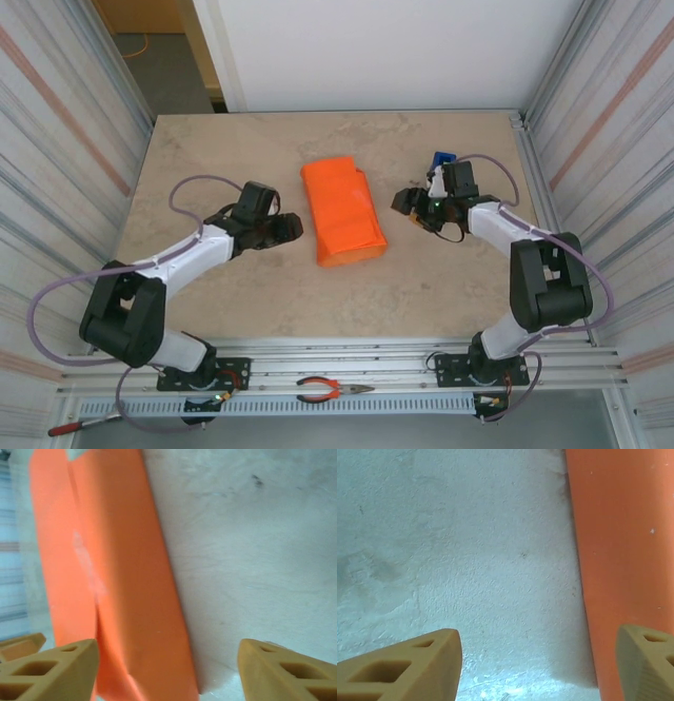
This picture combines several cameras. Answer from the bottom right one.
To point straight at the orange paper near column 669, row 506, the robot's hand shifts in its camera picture up.
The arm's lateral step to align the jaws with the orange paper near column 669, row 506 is 55 millimeters to the right.
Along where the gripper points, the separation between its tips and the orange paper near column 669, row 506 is 42 millimeters.
